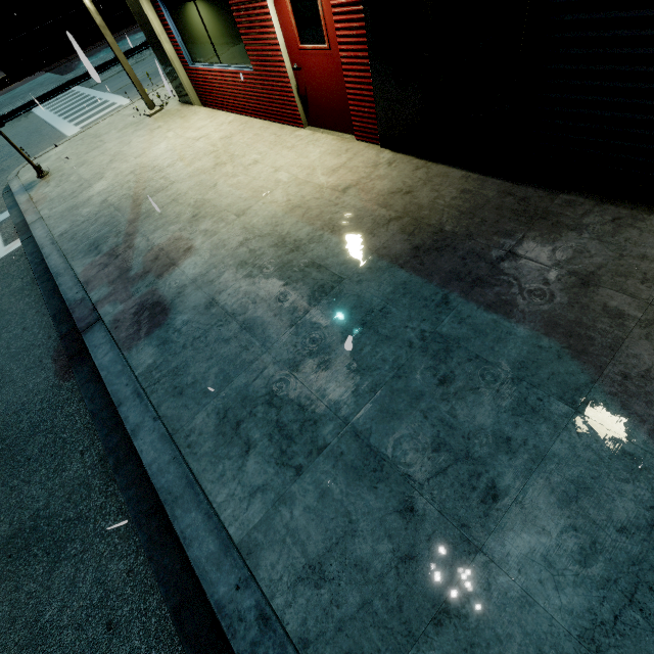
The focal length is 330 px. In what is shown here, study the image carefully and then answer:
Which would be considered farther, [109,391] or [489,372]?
[109,391]

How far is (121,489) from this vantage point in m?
3.27

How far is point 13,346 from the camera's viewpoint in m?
5.29

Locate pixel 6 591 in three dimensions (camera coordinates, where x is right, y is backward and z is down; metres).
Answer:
(-2.99, -3.05, 2.46)

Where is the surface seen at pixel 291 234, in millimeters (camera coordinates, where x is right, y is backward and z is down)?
(-504, -4672, -1321)

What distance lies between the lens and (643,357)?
8.42 ft

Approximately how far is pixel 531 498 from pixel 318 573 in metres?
1.57

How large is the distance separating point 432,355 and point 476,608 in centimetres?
179

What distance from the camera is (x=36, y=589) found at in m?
2.99

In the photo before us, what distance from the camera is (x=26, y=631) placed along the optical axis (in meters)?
2.81

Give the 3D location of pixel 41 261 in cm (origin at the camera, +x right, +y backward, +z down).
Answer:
(-582, -666, -134)

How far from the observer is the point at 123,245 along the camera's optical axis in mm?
5750

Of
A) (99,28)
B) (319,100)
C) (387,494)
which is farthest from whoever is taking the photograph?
(99,28)

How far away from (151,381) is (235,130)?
641 centimetres

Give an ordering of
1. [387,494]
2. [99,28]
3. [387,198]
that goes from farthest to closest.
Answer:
1. [99,28]
2. [387,198]
3. [387,494]

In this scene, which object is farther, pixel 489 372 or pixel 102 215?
pixel 102 215

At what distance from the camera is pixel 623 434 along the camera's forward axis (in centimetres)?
231

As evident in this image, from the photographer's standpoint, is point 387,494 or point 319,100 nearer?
point 387,494

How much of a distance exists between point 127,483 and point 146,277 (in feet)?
9.78

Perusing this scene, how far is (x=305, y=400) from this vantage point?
3104mm

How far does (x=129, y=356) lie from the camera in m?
4.07

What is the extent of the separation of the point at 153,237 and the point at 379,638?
6.00 m

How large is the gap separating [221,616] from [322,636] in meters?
0.73
